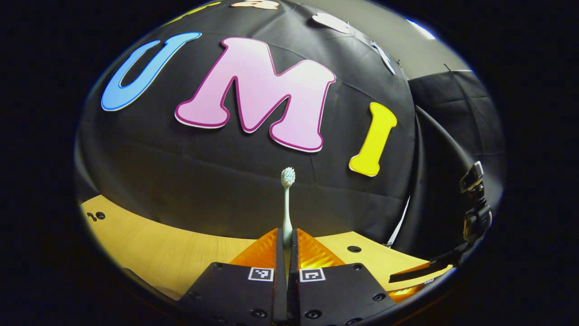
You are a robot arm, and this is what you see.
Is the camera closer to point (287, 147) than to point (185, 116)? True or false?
False
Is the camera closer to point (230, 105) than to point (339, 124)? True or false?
True
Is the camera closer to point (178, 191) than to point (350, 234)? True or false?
True
